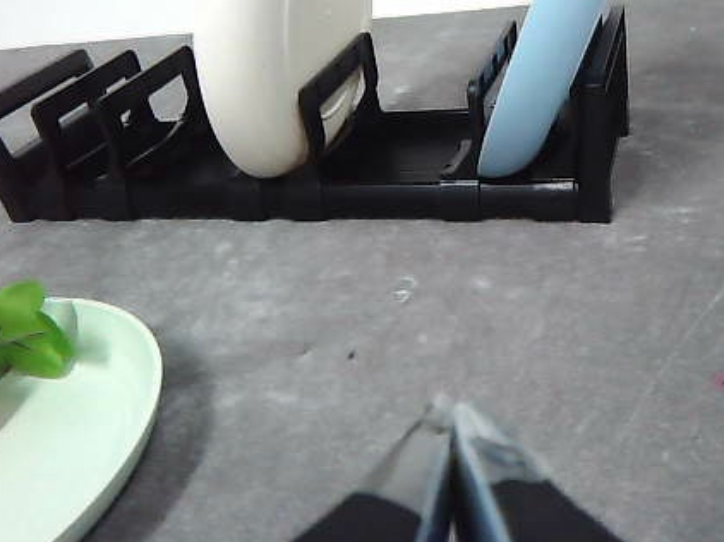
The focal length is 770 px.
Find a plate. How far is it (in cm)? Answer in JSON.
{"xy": [565, 12], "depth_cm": 32.0}
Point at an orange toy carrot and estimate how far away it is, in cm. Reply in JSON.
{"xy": [0, 333], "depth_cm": 35.2}
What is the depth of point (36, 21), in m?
0.89
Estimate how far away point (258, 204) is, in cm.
46.1
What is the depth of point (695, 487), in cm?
25.9
